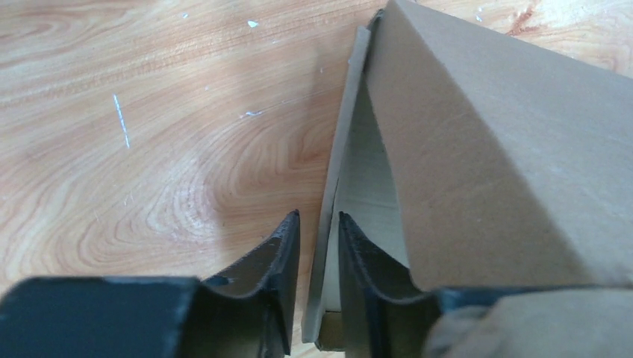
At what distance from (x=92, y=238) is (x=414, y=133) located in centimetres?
13.9

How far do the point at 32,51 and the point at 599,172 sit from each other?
0.628 ft

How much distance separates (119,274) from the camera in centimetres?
14.1

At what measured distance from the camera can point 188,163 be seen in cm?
14.3

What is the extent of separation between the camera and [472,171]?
0.236ft

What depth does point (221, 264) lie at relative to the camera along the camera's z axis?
5.93 inches

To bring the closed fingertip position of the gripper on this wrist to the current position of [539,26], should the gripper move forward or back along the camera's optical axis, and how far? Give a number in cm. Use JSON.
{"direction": "forward", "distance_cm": 2.7}

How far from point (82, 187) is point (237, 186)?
0.209ft

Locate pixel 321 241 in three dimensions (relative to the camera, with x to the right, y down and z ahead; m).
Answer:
(0.000, 0.028, 0.154)

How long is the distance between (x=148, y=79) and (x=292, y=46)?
0.212ft

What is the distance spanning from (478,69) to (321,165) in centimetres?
8.0

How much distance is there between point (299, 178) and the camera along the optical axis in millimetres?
155

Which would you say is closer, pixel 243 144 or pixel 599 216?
pixel 599 216

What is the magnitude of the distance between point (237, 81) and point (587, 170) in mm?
129

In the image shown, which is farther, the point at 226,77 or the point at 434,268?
the point at 226,77

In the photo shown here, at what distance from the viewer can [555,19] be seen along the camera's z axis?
178 millimetres

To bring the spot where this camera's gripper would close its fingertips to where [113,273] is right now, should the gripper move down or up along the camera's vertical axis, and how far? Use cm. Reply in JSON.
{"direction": "down", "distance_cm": 2.3}

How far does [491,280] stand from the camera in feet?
0.19

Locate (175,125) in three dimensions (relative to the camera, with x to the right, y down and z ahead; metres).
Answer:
(-0.064, -0.025, 0.141)

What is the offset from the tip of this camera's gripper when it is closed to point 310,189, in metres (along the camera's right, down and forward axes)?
(-0.004, -0.014, 0.007)

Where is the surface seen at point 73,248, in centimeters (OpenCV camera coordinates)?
(-10.6, 2.9, 13.6)

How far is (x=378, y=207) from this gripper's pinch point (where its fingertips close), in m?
0.03

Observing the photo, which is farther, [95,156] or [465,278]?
[95,156]

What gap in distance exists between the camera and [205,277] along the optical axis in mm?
149

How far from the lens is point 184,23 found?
0.453 ft
